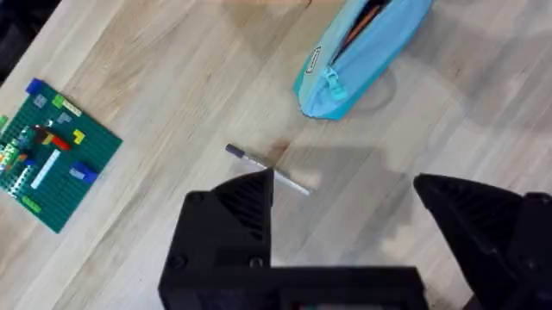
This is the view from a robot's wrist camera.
Along the viewing direction, how far away is the thin pen seen at <289, 182>, in cm? Format: JSON
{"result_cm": 41.1}
dist the thin pen seen at <289, 182> to the surface at <241, 97>, in cm? Format: JSON
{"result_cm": 13.2}
How far off is the surface at <241, 39> from whoever took this picture, in cm? Format: JSON
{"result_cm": 43.6}
What depth does the camera see the surface at <252, 147> at, in cm? Format: JSON
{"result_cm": 42.2}
Could you tell me how far apart the surface at <252, 147> and the surface at <276, 225> really are, in cm? Format: JSON
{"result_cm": 10.7}
Not the pixel distance, the real one: how far is the surface at <239, 14> from the surface at <373, 153>, in cm? Format: JSON
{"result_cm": 26.6}
At what distance from the camera does the surface at <239, 14> appear, in cm? Format: JSON
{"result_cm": 44.0}
Under 100 cm from the camera, the surface at <241, 97>? Format: JSON
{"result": true}
